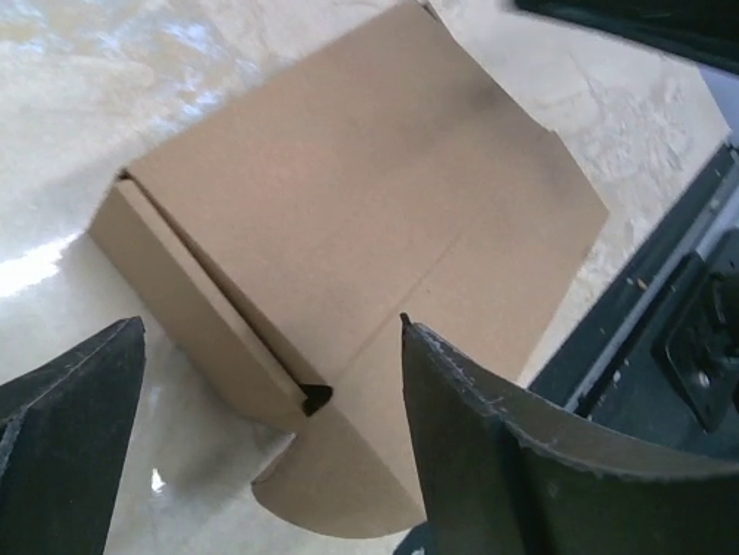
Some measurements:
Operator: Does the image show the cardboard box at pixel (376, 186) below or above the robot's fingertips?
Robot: Above
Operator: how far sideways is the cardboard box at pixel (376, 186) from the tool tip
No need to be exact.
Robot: Right 36 mm
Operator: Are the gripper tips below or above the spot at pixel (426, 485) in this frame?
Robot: Above
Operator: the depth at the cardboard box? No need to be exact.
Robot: Approximately 211 mm
